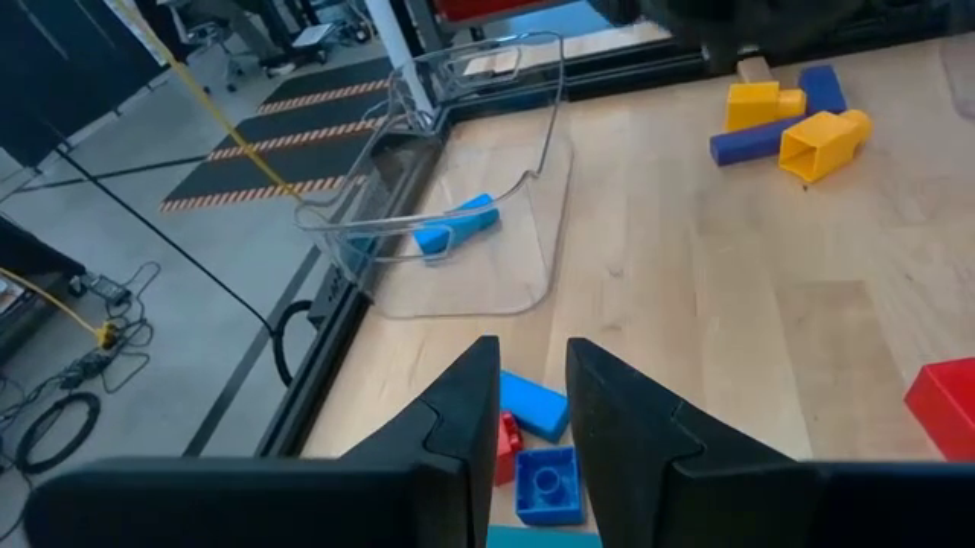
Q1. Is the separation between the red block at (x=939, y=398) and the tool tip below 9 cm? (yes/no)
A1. No

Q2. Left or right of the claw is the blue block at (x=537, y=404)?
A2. Right

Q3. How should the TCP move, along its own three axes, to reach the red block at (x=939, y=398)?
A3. Right: 19.0 cm, down: 7.0 cm, forward: 9.2 cm

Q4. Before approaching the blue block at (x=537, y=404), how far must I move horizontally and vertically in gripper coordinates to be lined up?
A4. Right: 1.6 cm, down: 11.2 cm

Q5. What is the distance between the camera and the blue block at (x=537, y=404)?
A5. 28.9 cm

